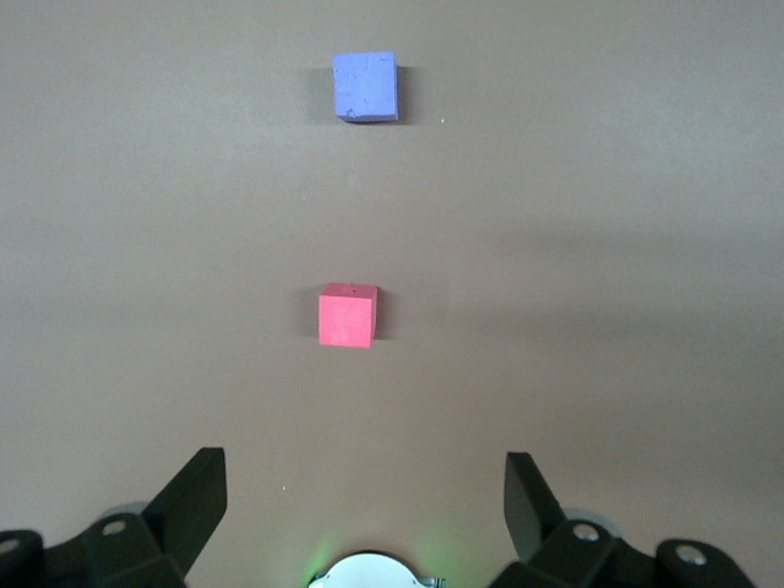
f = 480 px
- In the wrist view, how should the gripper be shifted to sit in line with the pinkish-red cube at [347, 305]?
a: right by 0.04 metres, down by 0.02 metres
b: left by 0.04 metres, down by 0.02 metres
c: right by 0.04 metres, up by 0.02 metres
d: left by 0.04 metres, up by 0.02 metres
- d: left by 0.04 metres, up by 0.02 metres
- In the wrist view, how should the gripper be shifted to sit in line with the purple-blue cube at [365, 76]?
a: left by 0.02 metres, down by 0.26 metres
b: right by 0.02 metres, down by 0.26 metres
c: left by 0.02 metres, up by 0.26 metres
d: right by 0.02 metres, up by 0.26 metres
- c: left by 0.02 metres, up by 0.26 metres
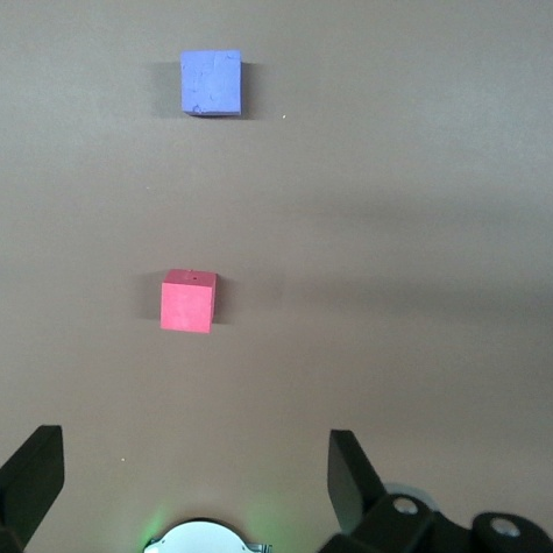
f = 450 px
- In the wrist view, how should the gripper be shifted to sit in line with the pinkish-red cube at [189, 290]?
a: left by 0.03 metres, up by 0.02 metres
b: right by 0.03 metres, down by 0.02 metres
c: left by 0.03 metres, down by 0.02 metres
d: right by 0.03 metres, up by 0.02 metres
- a: left by 0.03 metres, up by 0.02 metres
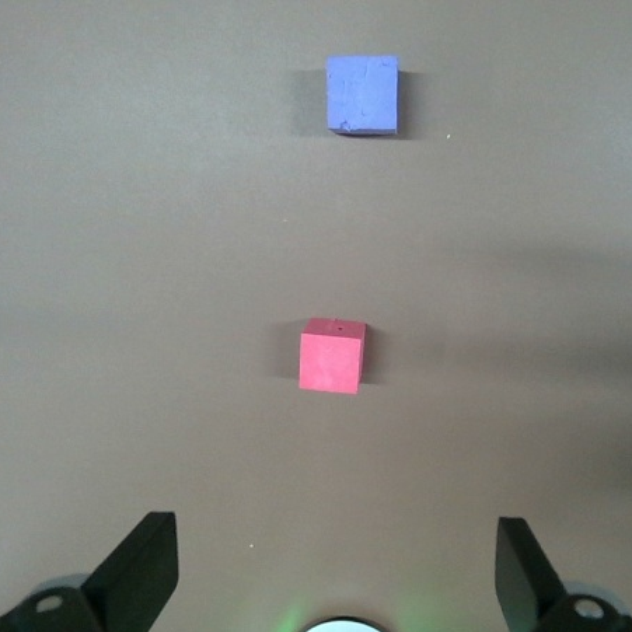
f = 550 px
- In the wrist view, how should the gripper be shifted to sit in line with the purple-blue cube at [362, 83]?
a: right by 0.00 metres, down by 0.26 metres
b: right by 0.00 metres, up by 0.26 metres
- b: right by 0.00 metres, up by 0.26 metres
